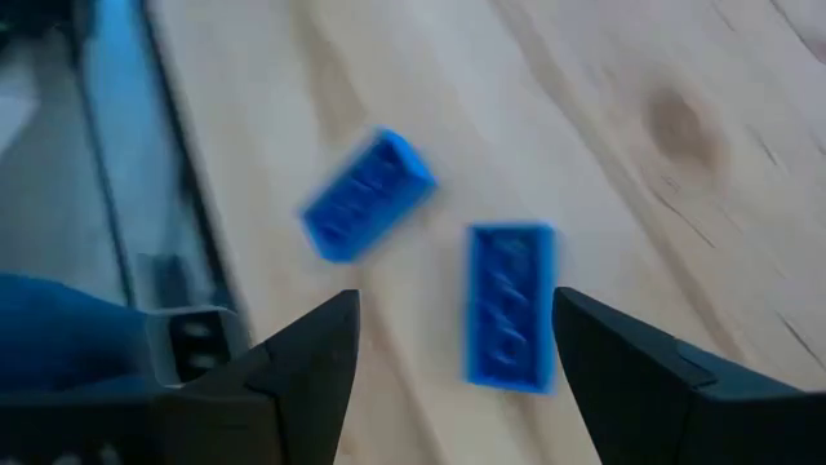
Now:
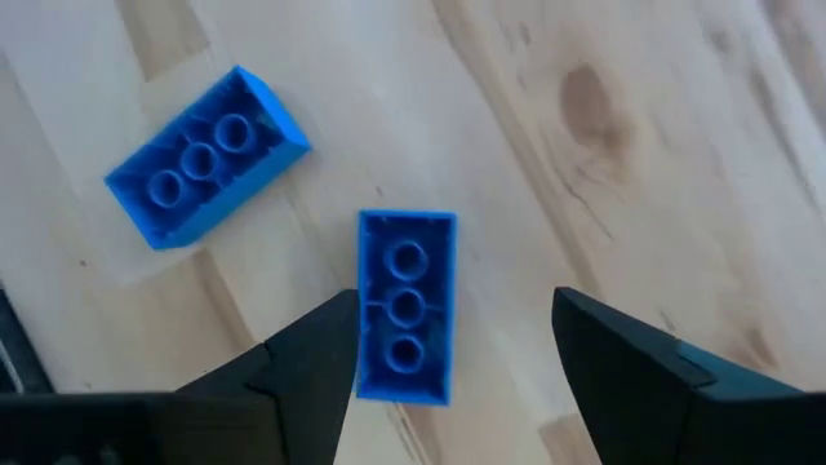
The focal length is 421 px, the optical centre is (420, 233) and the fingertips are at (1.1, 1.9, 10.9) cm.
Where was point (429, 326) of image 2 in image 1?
[528, 321]
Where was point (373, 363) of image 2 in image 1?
[482, 355]
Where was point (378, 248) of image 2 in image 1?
[486, 258]
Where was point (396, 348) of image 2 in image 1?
[502, 341]
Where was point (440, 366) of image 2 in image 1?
[534, 357]
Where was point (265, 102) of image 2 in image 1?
[401, 152]
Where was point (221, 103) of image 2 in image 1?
[375, 155]
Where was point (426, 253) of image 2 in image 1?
[527, 261]
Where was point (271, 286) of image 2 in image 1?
[408, 292]
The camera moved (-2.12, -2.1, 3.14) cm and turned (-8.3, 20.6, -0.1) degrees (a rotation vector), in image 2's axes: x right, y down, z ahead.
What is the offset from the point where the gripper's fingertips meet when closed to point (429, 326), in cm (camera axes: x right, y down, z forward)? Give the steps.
In image 1: (528, 321)
Lens distortion: small
With the camera's turn undone = (528, 321) rotated by (8.3, -20.6, 0.1) degrees = (373, 257)
Shift in y = 257 - 326 = -69 px
Pixels from centre = 257 - 233 = 24 px
Depth = (focal length * move down - pixels from centre * move ahead) / shift = (421 * (-2.1) - 24 * 3.14) / (-69) = (-884.1 - 75.36) / (-69) = -959.46 / (-69) = 13.9 cm
Right of the camera = (x - centre x) * depth / focal length = (429 - 420) * 13.9 / 421 = 0.3 cm
Down from the camera = (y - centre y) * depth / focal length = (326 - 233) * 13.9 / 421 = 3.1 cm
Offset = (right, down, depth) - fingertips = (0.3, 3.1, 13.9) - (1.1, 1.9, 10.9) = (-0.8, 1.2, 3.0) cm
If I closed now, would that point be between the fingertips? no
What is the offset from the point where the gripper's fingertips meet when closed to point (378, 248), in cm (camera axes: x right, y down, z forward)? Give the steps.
In image 1: (486, 258)
Lens distortion: small
With the camera's turn undone = (486, 258) rotated by (8.3, -20.6, 0.1) degrees = (333, 196)
Shift in y = 196 - 248 = -52 px
Pixels from centre = 196 - 233 = -37 px
Depth = (focal length * move down - pixels from centre * move ahead) / shift = (421 * (-2.1) - (-37) * 3.14) / (-52) = (-884.1 - (-116.18)) / (-52) = -767.92 / (-52) = 14.8 cm
Right of the camera = (x - centre x) * depth / focal length = (378 - 420) * 14.8 / 421 = -1.5 cm
Down from the camera = (y - centre y) * depth / focal length = (248 - 233) * 14.8 / 421 = 0.5 cm
Offset = (right, down, depth) - fingertips = (-1.5, 0.5, 14.8) - (1.1, 1.9, 10.9) = (-2.6, -1.4, 3.9) cm
If I closed now, would that point be between the fingertips? no
